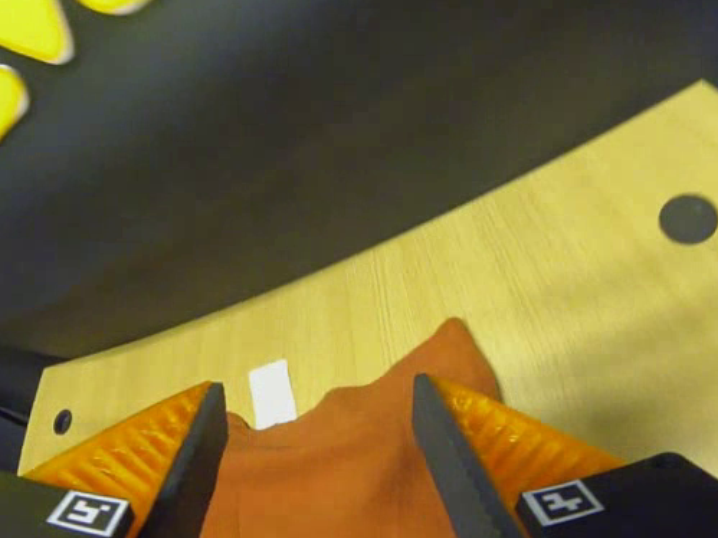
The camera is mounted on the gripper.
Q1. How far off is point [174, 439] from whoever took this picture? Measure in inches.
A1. Looking through the camera, point [174, 439] is about 4.2 in away.

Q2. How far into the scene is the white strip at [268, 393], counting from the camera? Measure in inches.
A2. The camera sees the white strip at [268, 393] at a depth of 18.6 in.

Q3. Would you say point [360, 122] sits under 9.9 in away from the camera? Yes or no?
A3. No.

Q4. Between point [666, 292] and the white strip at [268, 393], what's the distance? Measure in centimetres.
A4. From point [666, 292] to the white strip at [268, 393] it is 39.8 cm.

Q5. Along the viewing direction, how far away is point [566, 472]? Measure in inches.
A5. The camera sees point [566, 472] at a depth of 3.6 in.

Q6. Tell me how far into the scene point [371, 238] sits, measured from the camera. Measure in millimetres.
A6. The estimated depth of point [371, 238] from the camera is 510 mm.

